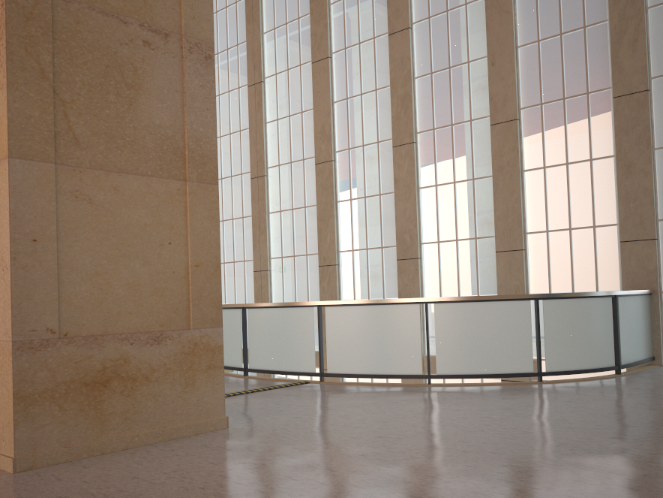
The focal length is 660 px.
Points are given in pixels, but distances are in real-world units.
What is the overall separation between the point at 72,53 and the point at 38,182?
1703 mm

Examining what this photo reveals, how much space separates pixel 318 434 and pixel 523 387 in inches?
216

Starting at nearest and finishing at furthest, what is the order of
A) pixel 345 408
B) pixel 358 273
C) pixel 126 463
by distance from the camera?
pixel 126 463 < pixel 345 408 < pixel 358 273

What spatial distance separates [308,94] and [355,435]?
16774 mm

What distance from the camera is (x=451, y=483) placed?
6302 millimetres

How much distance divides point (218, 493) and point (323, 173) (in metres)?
17.2

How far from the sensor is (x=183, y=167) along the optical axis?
9289 millimetres

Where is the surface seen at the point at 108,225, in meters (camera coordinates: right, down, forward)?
(-2.82, -0.29, 8.34)

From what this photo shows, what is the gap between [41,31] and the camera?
786cm

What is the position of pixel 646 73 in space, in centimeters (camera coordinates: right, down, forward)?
(738, -411, 1600)

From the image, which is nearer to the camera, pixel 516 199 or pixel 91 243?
pixel 91 243

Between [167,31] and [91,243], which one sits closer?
[91,243]

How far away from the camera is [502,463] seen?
7.02 metres

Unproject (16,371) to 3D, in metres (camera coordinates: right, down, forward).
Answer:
(-3.53, 1.37, 7.28)

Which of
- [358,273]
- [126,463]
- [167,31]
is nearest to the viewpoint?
[126,463]

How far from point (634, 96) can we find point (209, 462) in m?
13.7

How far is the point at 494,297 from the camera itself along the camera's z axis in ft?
43.5

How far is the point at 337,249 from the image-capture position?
22.3 metres

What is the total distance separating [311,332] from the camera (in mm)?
14519

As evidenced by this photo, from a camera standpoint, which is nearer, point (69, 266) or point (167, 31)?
point (69, 266)

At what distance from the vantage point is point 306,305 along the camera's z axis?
14.6 metres

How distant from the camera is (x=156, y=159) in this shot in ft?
29.4

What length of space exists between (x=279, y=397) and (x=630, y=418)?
596 cm
